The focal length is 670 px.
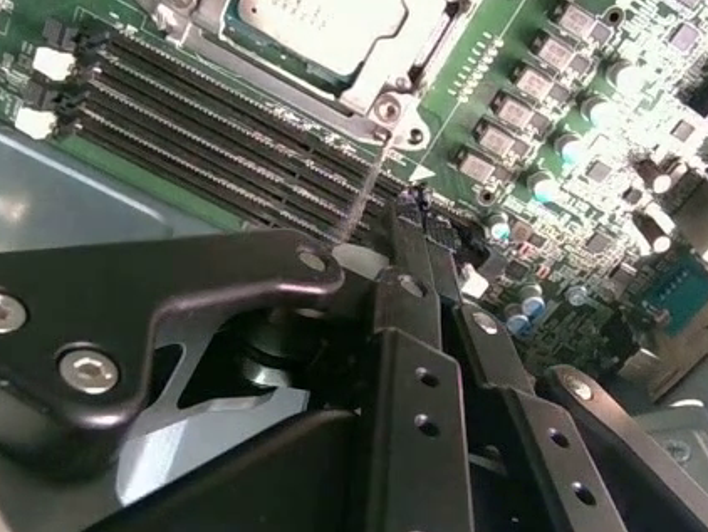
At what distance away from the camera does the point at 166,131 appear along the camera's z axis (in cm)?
21.6

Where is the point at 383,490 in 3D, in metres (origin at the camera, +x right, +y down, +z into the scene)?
(0.003, 0.024, 0.069)

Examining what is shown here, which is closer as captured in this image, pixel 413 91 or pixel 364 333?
pixel 364 333

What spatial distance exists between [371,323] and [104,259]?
1.64 inches

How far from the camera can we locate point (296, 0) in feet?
0.62

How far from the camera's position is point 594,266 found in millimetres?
235

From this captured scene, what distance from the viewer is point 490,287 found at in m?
0.24

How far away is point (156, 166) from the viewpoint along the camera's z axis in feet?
0.73

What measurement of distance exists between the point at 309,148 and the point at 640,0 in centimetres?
10.8

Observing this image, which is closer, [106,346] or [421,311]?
[106,346]

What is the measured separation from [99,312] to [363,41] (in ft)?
0.46

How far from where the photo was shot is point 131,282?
0.09m

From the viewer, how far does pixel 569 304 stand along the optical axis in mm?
243

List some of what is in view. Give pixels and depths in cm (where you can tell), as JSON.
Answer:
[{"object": "thin wire lever", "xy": [359, 205]}, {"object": "cover", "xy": [202, 2], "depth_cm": 19.2}]

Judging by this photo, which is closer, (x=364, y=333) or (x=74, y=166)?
(x=364, y=333)

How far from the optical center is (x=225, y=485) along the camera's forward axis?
0.232ft

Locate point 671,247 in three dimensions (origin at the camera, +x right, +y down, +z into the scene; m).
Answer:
(0.111, -0.006, 0.229)

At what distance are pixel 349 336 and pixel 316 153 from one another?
0.12m
